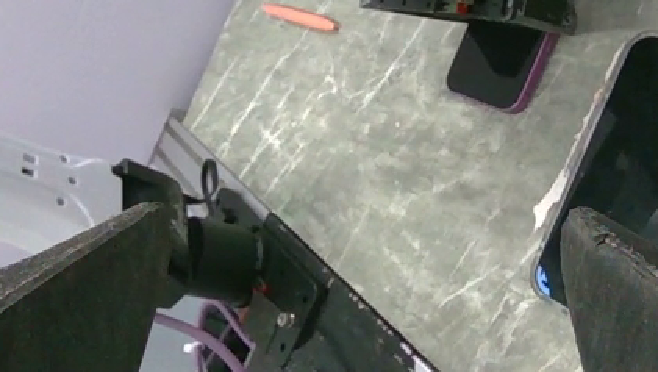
3D dist the spot at pixel (457,178) to the spot at pixel (122,286) (millimeters) ... 328
the spot at pixel (457,178) depth (millimeters) ... 433
the spot at pixel (10,250) vs the spot at pixel (122,286) closest ... spot at pixel (122,286)
which nearer the spot at pixel (269,183) or the spot at pixel (325,371) ... spot at pixel (325,371)
sensor-to-spot at pixel (496,255) distance (millimeters) ... 395
the spot at pixel (313,46) distance to camera (millimeters) ... 611
the spot at pixel (313,46) → the spot at pixel (496,255) length (millimeters) ... 295
the spot at pixel (269,183) / the spot at pixel (325,371) distance (millimeters) ... 188
